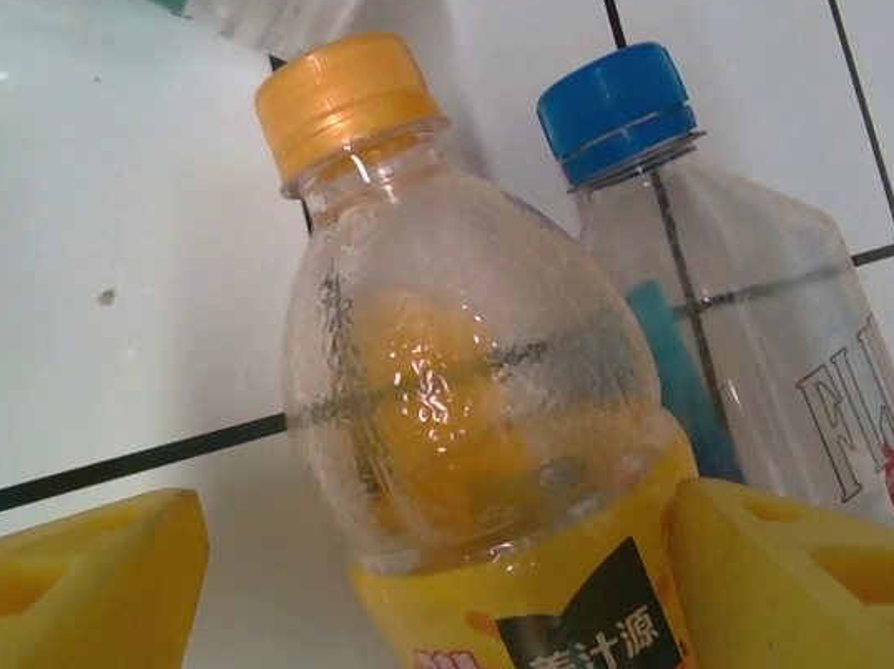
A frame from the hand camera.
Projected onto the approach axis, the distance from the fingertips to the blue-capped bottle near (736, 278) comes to 0.047 m.
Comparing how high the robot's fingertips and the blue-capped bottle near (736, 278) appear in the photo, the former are lower.
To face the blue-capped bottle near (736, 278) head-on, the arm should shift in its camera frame up.
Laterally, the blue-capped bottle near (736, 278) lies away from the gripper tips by 0.060 m right.
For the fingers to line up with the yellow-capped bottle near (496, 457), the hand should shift 0.008 m right.
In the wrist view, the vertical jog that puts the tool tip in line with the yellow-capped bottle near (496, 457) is 0.011 m up.
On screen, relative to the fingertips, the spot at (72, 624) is lower.
